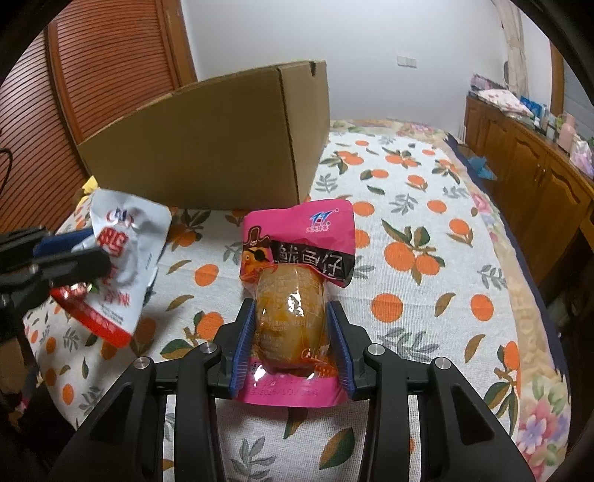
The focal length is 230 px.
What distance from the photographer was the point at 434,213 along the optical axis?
0.596 ft

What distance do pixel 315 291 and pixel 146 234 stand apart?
0.097 m

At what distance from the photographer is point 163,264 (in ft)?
0.595

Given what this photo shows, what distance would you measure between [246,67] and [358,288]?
2.254 metres

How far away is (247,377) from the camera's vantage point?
0.313ft

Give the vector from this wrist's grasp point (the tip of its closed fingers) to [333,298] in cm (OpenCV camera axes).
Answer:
(2.5, -0.4, 1.1)

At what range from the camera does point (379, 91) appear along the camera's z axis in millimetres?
1546

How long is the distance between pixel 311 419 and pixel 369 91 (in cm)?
216.6

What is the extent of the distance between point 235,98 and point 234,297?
138 mm

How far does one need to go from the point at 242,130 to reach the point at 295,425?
0.189 metres

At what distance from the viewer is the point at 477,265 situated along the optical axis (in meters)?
0.135

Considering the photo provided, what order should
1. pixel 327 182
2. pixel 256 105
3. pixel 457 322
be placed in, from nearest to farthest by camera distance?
pixel 457 322, pixel 256 105, pixel 327 182

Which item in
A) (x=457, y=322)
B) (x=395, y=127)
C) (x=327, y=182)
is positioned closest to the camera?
(x=457, y=322)

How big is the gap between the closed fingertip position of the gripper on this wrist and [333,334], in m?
0.039

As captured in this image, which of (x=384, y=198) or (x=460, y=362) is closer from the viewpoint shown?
(x=460, y=362)

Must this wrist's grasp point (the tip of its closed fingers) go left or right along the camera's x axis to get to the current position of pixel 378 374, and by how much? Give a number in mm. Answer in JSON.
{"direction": "right", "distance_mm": 28}

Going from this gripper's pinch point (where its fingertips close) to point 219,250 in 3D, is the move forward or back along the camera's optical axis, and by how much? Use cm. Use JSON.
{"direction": "forward", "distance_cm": 5.5}

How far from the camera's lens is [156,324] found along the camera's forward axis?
13.9 centimetres

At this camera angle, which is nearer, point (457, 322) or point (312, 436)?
point (312, 436)

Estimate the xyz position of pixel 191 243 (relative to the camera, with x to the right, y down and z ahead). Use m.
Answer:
(-0.092, -0.003, 0.196)

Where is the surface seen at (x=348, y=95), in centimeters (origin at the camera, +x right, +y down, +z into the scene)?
(50.3, -132.2, 165.1)

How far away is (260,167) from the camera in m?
0.173

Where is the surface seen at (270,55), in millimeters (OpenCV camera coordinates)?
(-187, -1667, 1481)

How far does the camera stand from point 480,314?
0.110 meters

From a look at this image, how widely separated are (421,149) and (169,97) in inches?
12.62

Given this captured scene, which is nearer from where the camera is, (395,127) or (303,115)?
(303,115)

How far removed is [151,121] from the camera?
15.2 centimetres
